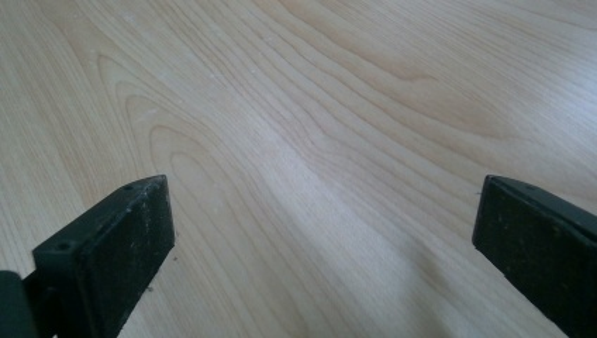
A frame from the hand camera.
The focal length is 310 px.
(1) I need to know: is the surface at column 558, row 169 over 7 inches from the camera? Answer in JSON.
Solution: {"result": false}
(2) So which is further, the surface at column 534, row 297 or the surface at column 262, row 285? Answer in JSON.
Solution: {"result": "surface at column 262, row 285"}
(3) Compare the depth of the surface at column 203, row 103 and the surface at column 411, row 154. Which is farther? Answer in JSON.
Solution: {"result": "surface at column 203, row 103"}
